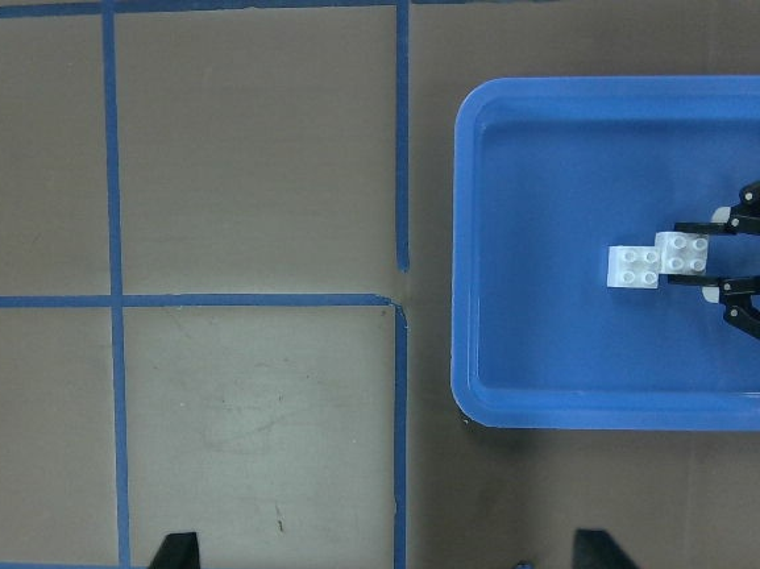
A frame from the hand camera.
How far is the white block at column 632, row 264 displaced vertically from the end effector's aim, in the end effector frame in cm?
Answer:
Up: 6.4 cm
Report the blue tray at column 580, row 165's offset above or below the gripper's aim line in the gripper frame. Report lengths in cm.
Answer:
Up: 14.2 cm
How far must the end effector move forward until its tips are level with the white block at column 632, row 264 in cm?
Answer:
32.4 cm
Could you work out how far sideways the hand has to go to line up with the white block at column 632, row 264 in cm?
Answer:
Right: 21.0 cm
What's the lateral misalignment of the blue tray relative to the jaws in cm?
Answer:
Right: 17.5 cm
